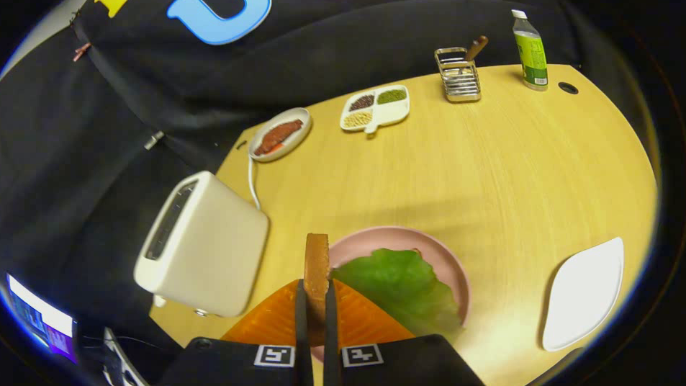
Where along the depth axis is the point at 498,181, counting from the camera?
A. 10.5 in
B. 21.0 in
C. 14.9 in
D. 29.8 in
A

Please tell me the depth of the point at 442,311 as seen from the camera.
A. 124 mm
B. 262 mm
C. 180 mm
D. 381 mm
C

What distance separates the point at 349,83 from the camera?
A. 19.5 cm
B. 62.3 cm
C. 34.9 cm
B

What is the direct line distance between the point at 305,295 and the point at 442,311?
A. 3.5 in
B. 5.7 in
B

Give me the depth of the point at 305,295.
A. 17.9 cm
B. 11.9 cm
B

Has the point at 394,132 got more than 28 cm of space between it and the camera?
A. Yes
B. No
A

